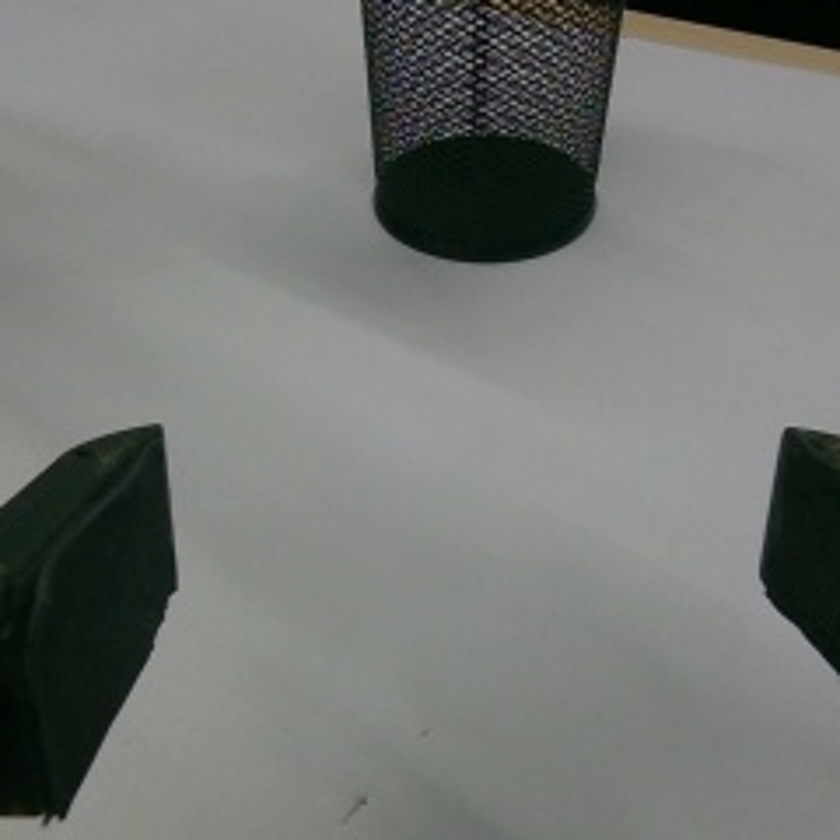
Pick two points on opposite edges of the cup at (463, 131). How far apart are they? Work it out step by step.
Actual size: about 7.5 cm
Opposite edges: (372, 131), (603, 131)
Apparent size = 603 - 372 = 231 px
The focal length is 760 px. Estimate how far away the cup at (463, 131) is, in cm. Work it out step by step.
Distance from the camera = focal length * actual size / apparent size = 760 * 7.5 / 231 = 24.7 cm
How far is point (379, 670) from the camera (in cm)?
16.2
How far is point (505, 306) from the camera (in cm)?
24.5
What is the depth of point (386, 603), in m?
0.173
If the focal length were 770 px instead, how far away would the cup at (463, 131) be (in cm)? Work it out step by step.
Distance from the camera = focal length * actual size / apparent size = 770 * 7.5 / 231 = 25.0 cm
